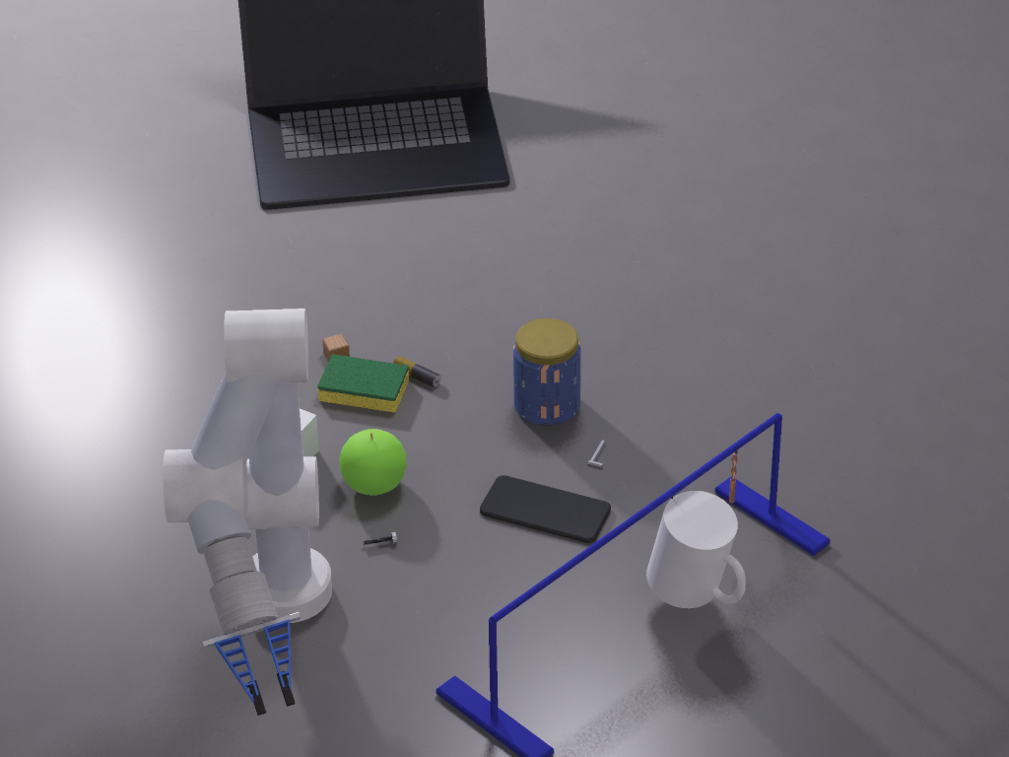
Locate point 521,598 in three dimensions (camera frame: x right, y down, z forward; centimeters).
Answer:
(1.9, 24.3, 316.8)

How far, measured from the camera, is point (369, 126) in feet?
13.510

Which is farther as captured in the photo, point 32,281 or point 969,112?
point 969,112

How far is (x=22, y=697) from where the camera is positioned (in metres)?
3.298

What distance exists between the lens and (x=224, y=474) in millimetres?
3163

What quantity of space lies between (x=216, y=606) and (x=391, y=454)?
431 millimetres

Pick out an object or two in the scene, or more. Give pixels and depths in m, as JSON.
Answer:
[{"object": "jar", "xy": [547, 372], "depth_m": 3.578}, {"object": "laptop", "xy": [369, 100], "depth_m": 4.170}]

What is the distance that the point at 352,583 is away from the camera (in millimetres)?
3433

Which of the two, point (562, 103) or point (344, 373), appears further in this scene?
point (562, 103)

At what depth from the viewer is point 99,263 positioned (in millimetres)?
3906

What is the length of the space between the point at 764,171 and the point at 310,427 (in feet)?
2.784

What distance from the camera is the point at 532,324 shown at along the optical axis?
3615 mm

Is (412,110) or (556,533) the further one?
(412,110)

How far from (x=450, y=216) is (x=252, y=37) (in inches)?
16.15

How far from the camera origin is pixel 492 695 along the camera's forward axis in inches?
126.80

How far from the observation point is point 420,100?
4.168 meters

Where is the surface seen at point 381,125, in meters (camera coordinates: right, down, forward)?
(-0.176, -0.362, 4.119)

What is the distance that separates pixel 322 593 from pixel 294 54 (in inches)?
41.03
